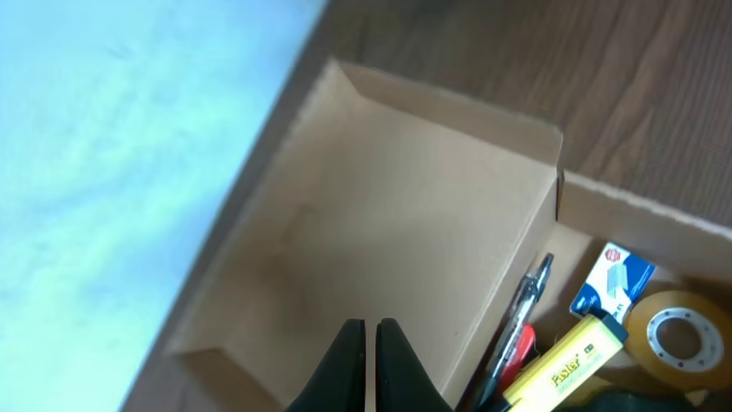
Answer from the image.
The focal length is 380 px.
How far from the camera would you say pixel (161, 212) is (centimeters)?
38.2 cm
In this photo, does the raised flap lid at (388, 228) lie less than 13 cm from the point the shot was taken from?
No
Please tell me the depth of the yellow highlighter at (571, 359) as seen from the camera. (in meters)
0.237 m
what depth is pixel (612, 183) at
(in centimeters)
28.0 cm
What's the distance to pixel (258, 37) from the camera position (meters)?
0.404 m
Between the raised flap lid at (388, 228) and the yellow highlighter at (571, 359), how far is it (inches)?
5.6 in
